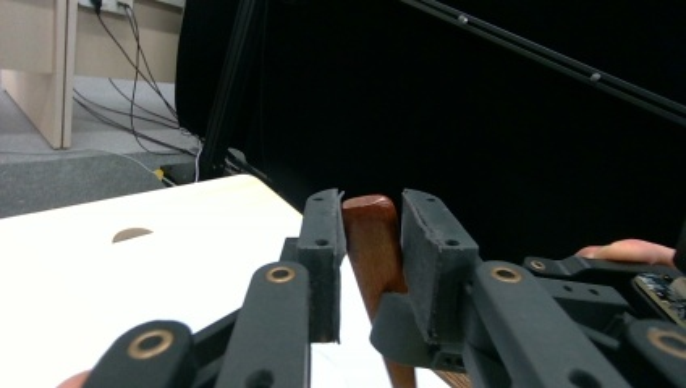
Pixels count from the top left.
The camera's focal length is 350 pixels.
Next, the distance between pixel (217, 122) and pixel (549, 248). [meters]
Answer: That's roughly 1.29 m.
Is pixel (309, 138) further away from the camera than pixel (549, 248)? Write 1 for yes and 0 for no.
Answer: 1
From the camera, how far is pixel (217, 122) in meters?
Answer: 1.45 m.
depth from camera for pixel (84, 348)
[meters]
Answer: Maybe 0.27 m.
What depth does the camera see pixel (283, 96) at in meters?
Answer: Its depth is about 1.36 m.
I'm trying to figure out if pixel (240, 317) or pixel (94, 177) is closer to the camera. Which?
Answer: Pixel (240, 317) is nearer the lens.
